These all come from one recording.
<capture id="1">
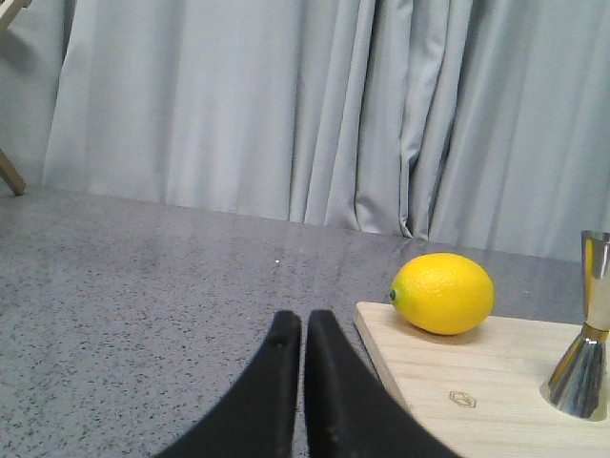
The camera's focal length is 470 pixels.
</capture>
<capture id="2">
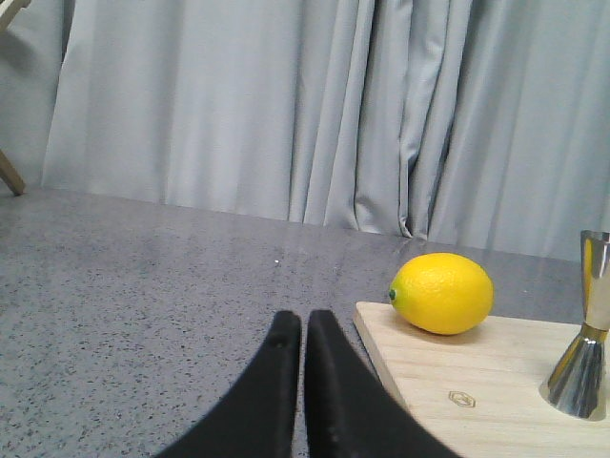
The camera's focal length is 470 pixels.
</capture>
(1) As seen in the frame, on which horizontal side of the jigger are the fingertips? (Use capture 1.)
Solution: Left
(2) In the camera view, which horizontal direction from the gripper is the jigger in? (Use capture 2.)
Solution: Right
